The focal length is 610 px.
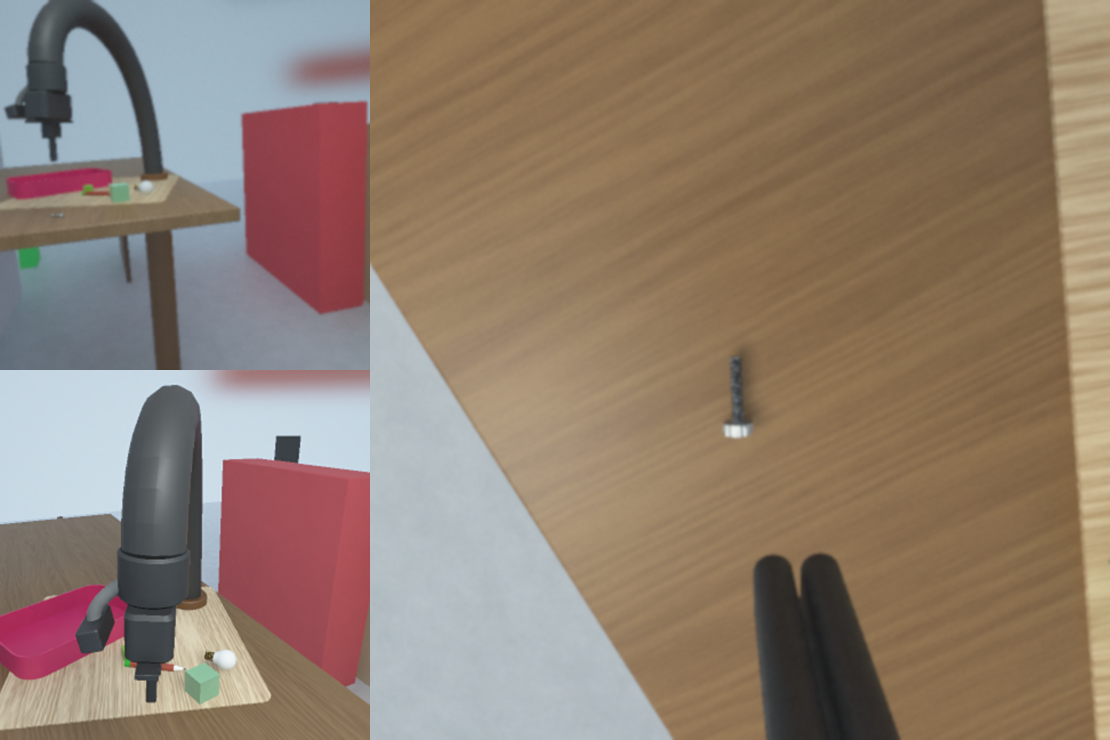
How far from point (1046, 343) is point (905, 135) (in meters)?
0.079

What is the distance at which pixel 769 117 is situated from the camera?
0.597 ft

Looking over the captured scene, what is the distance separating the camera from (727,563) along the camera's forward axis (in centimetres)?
21.0

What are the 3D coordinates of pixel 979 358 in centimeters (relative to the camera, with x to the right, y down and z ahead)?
(7.7, -0.4, 19.9)

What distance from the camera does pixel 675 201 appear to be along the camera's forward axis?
0.610ft

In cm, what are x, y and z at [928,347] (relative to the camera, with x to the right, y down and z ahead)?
(6.0, -0.7, 19.7)

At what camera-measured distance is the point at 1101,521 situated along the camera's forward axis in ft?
0.685

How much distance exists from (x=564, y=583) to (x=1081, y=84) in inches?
39.80

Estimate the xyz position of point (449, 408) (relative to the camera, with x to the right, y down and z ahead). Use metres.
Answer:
(-0.452, 0.061, 0.942)

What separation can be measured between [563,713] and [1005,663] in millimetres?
1046

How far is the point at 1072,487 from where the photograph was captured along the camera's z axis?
208 millimetres

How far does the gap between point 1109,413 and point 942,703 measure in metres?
0.118

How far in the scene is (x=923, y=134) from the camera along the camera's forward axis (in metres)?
0.184

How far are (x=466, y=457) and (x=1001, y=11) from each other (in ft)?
3.153

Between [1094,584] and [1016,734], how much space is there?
0.212 feet

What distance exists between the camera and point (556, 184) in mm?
184

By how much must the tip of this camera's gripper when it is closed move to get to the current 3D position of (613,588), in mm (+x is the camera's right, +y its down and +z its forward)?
(-52, 44, 121)

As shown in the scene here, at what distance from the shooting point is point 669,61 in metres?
0.178

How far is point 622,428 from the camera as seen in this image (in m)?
0.200
